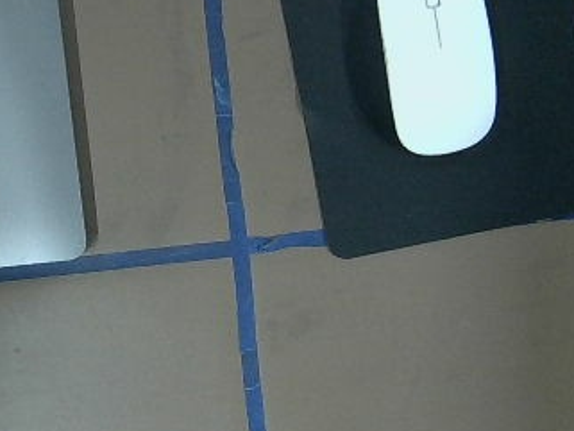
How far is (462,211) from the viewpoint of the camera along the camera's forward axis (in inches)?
19.80

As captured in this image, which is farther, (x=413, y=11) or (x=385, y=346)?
(x=385, y=346)

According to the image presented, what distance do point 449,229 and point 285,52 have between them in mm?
141

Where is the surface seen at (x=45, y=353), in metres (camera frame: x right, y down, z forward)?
(-0.144, 0.082, 0.481)

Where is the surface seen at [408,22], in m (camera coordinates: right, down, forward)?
(0.065, -0.105, 0.470)

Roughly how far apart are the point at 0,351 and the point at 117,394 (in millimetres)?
74

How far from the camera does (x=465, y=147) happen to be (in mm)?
485

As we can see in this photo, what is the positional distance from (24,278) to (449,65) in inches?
10.63

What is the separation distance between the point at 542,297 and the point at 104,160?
27.1cm

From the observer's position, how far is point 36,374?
1.580 ft

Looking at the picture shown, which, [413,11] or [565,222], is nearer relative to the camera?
[413,11]

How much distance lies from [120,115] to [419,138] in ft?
0.558

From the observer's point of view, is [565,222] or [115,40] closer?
[115,40]

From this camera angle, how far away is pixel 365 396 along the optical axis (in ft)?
1.654

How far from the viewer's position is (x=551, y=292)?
512 mm

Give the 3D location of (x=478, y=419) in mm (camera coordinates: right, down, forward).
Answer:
(114, 123, 513)

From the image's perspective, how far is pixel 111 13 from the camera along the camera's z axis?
47.4 cm

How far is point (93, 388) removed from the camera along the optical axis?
486 mm

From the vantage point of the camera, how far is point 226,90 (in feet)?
1.589

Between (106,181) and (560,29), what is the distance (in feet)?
0.902

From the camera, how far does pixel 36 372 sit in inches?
18.96
